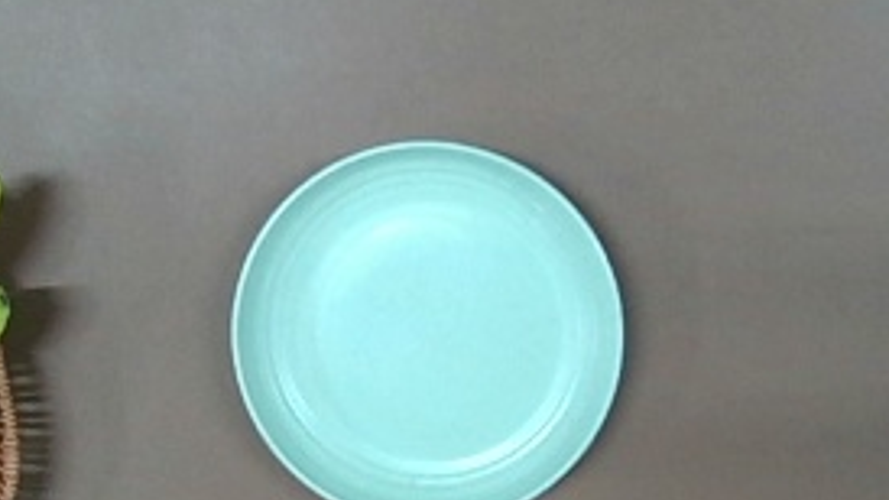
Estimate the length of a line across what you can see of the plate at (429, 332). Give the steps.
Actual size ≈ 19.9 cm
Opposite edges: (231, 334), (621, 334)
Apparent size = 621 - 231 = 390 px
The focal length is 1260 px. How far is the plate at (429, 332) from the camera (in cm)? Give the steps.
Distance = focal length * actual size / apparent size = 1260 * 19.9 / 390 = 64.3 cm
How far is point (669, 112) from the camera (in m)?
0.638
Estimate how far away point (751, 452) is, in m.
0.662
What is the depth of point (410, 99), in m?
0.645
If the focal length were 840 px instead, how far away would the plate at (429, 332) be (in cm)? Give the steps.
Distance = focal length * actual size / apparent size = 840 * 19.9 / 390 = 42.9 cm
